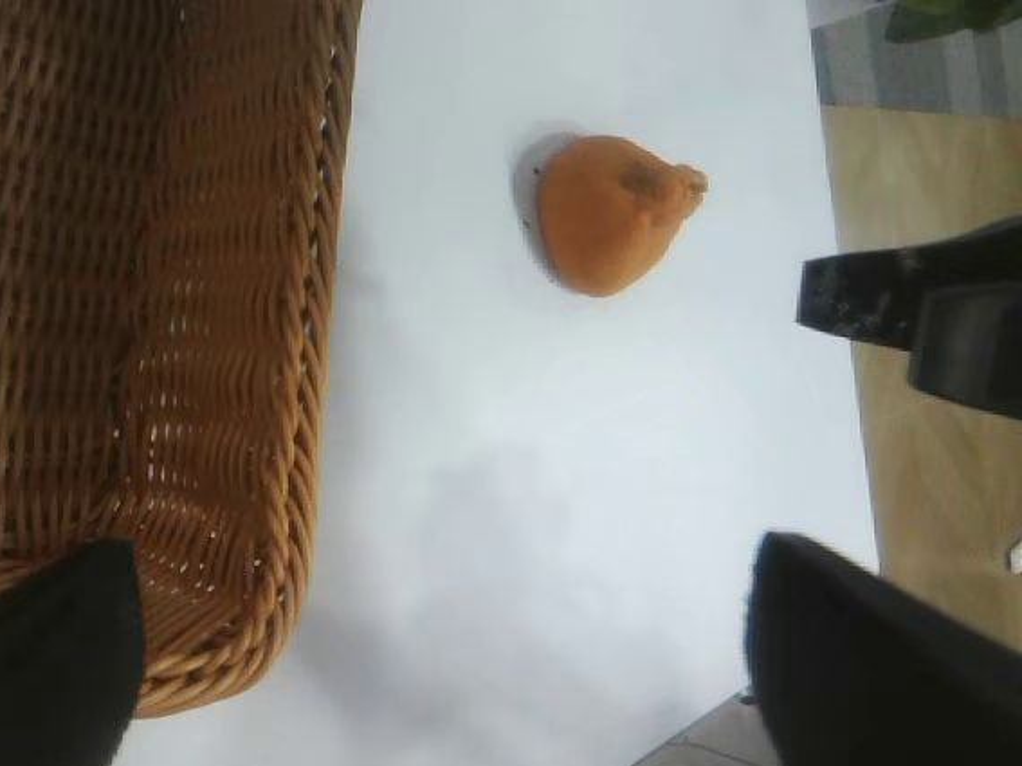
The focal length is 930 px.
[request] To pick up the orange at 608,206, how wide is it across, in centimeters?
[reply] 7.1 cm
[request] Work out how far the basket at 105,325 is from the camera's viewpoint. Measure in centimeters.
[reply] 30.6 cm
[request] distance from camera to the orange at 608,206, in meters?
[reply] 0.453 m
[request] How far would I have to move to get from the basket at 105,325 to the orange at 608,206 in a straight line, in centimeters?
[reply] 24.9 cm
